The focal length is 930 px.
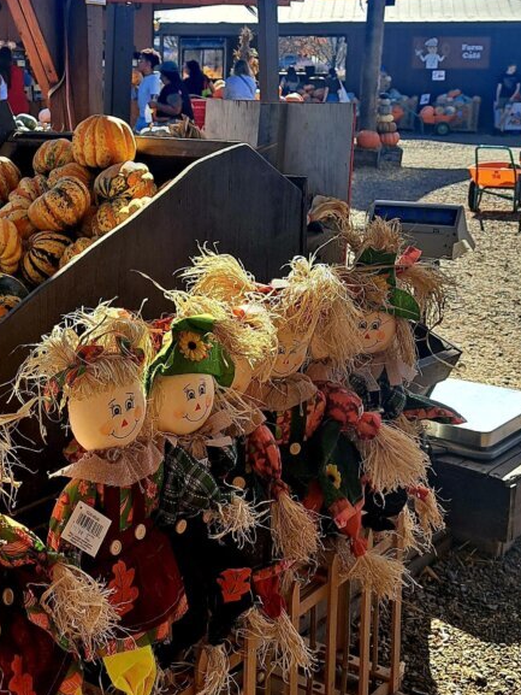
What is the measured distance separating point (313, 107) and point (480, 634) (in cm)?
197

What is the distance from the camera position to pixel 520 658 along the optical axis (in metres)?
3.36

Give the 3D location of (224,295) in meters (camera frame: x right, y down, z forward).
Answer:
(-0.08, -0.11, 1.94)

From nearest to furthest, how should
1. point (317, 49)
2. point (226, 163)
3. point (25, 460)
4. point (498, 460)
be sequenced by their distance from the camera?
point (25, 460) → point (226, 163) → point (498, 460) → point (317, 49)

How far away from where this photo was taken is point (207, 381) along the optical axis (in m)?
1.73

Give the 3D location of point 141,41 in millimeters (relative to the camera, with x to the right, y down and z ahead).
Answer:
(-2470, -6388, 18748)

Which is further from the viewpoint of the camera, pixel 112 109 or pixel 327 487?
pixel 112 109

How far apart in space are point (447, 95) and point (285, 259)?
2634 centimetres

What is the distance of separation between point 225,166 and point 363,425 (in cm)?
83

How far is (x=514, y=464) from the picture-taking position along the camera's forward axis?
3.99m

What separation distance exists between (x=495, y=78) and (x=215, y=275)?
2934 cm

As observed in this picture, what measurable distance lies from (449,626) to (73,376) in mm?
2372

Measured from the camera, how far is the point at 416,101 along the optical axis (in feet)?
91.1

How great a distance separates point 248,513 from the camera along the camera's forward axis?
180 cm

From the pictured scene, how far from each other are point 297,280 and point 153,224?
1.42ft

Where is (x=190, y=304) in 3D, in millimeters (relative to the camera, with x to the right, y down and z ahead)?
(-134, -83, 1756)

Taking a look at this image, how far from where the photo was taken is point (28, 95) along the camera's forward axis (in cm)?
1227

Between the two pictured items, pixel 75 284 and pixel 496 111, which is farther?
pixel 496 111

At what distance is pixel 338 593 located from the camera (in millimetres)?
2325

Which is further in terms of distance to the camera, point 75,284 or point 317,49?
point 317,49

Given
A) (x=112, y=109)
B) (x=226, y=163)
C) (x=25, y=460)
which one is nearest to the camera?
(x=25, y=460)

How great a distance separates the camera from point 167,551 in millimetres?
1740

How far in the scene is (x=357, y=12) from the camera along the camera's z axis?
2894 cm
